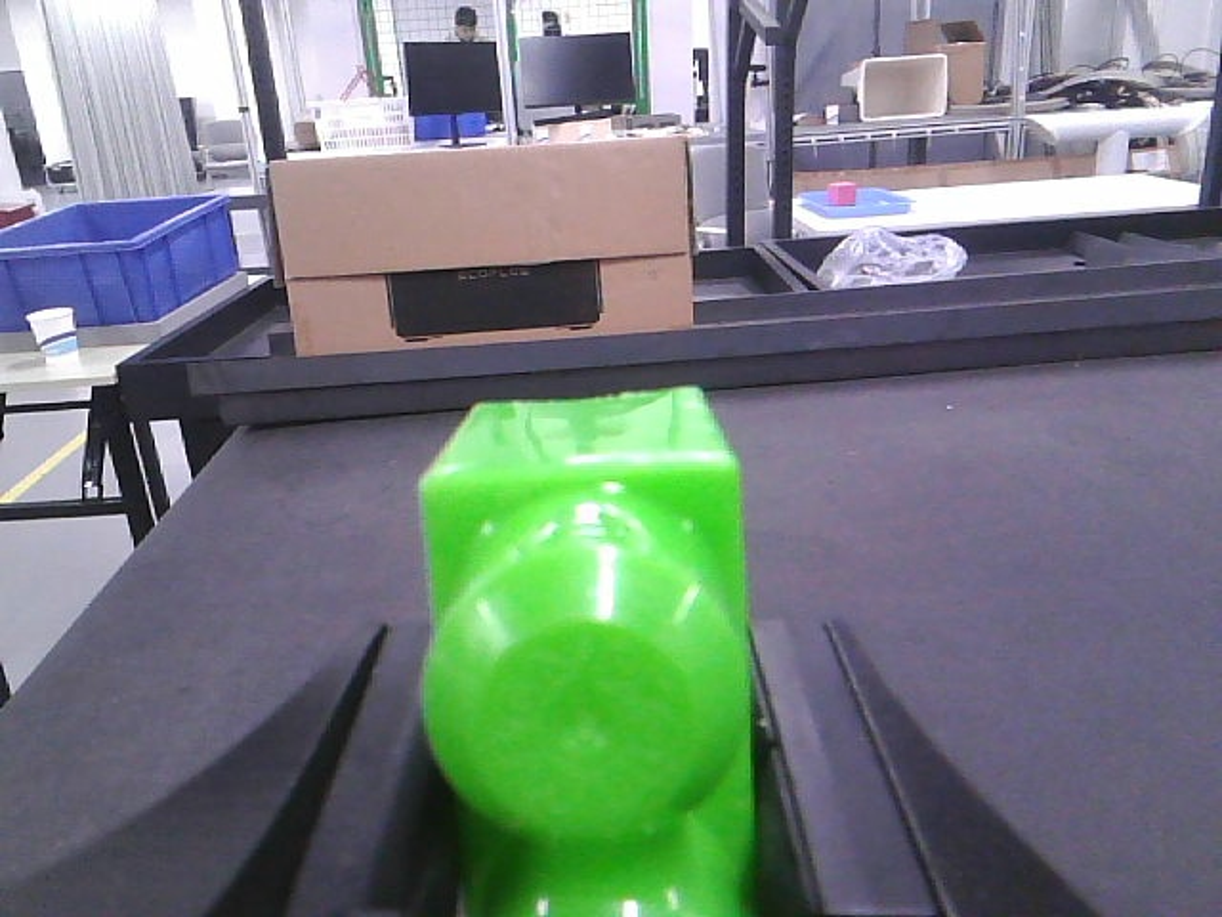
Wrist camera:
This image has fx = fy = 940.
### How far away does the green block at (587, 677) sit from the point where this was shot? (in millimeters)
The green block at (587, 677) sits about 79 millimeters away.

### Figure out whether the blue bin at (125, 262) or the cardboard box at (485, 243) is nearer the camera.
I'd say the cardboard box.

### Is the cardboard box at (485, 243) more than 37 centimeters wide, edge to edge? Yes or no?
no

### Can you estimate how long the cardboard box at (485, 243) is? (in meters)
Roughly 0.439 meters.

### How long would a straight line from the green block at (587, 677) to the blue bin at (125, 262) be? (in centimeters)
It comes to 162.6 centimeters.

